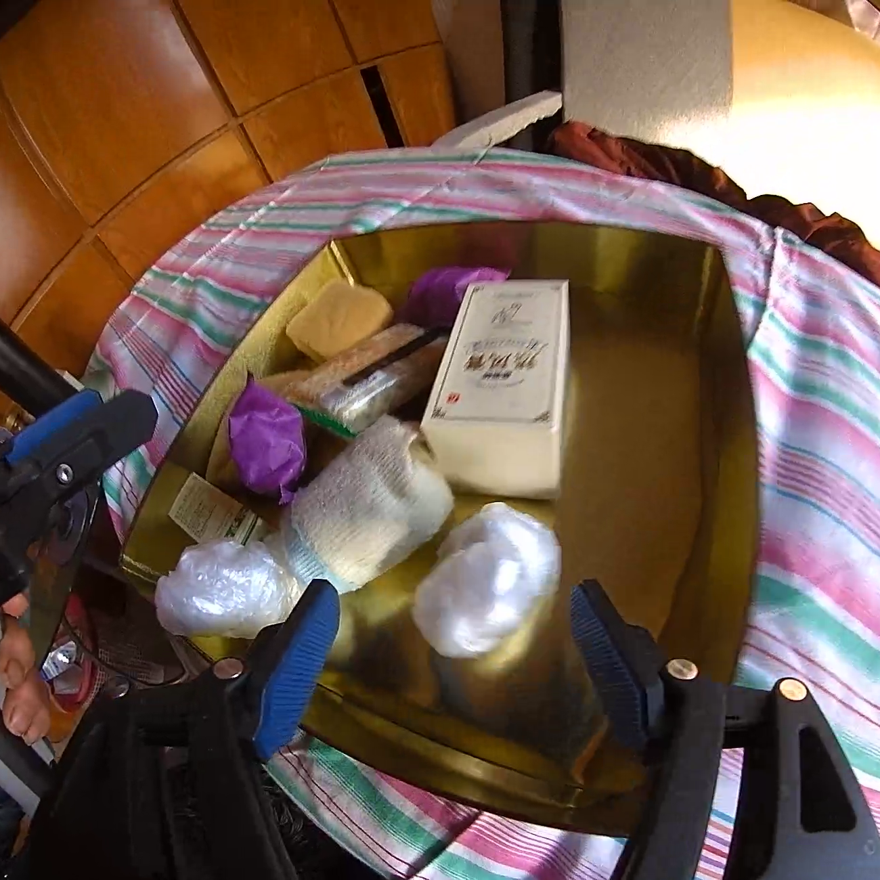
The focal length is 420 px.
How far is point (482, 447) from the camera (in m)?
0.16
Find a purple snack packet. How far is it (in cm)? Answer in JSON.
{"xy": [265, 423], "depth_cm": 16.5}
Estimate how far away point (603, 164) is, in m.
0.36
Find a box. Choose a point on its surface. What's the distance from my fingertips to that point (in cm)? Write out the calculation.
Where the fingertips would meet: at (456, 587), depth ≈ 12.9 cm
Box: at (494, 417), depth ≈ 14.9 cm
Forward = object depth - fingertip depth = 14.9 - 12.9 = 2.0 cm
Right of the fingertips ≈ 1.4 cm
Down from the fingertips ≈ -5.6 cm
Distance = √(forward² + right² + down²) = √(2.0² + 1.4² + (-5.6)²) = 6.1 cm
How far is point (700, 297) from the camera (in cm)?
20.5
